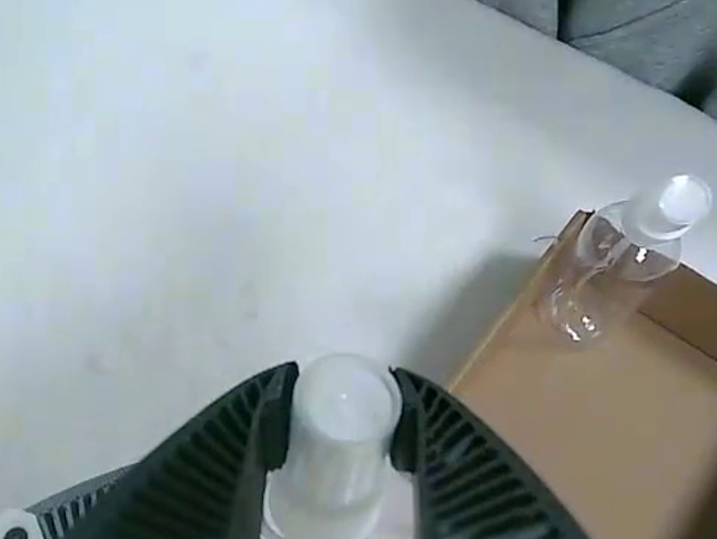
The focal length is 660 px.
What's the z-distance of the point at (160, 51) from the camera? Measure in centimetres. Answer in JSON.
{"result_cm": 42.9}
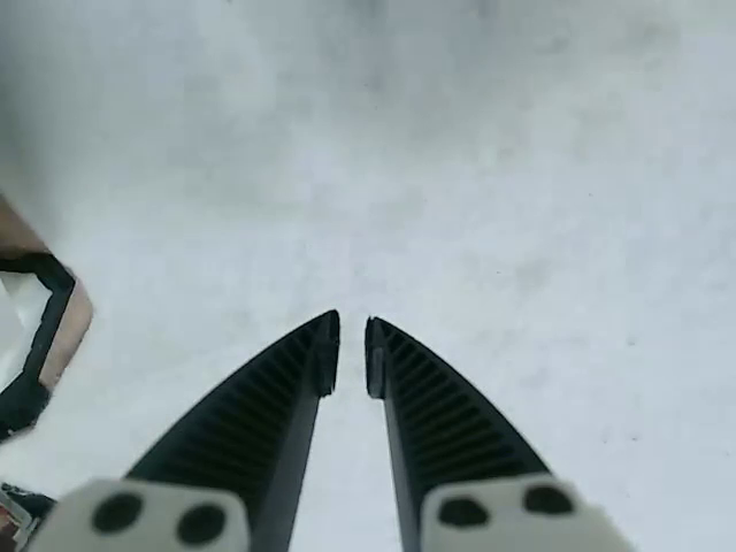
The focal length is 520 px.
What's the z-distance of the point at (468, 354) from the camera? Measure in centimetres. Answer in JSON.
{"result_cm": 19.2}
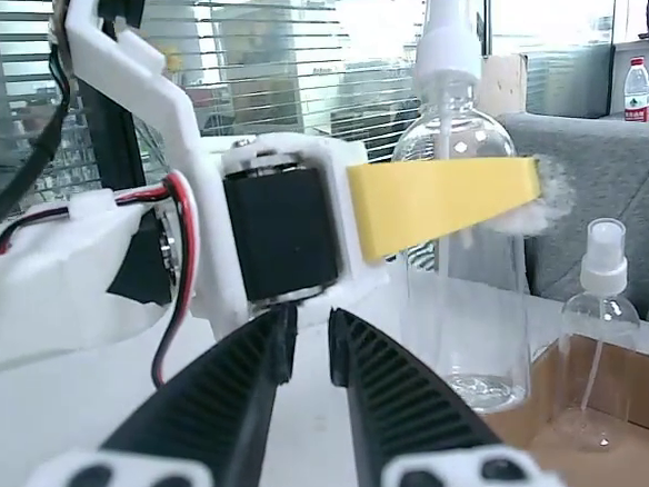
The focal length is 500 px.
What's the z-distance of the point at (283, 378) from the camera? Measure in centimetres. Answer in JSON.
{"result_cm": 12.1}
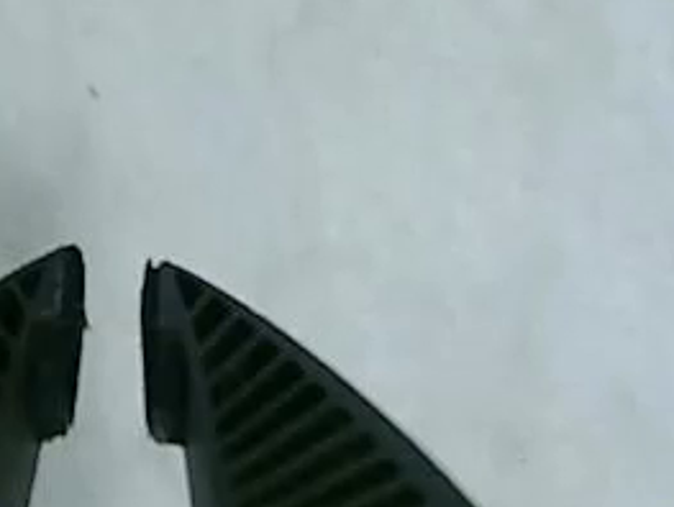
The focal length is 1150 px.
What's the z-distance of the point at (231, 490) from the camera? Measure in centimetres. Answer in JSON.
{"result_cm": 9.5}
